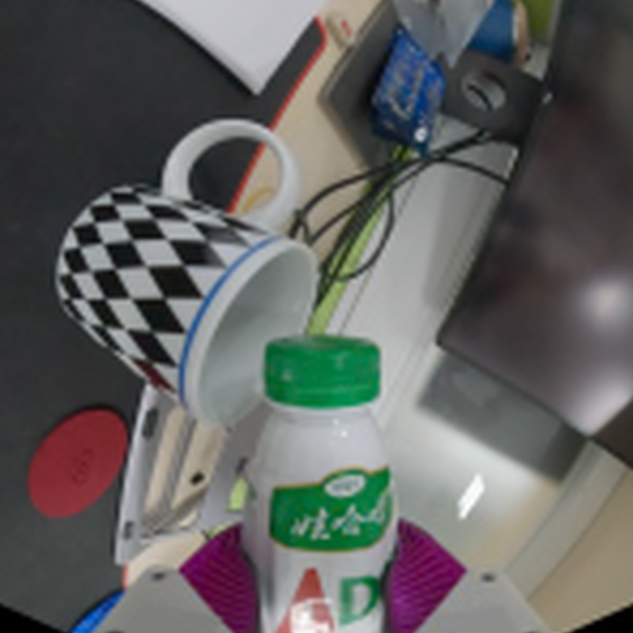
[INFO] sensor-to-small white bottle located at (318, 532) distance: 91 mm.
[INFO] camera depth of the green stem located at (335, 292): 439 mm.
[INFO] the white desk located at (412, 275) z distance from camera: 418 mm.
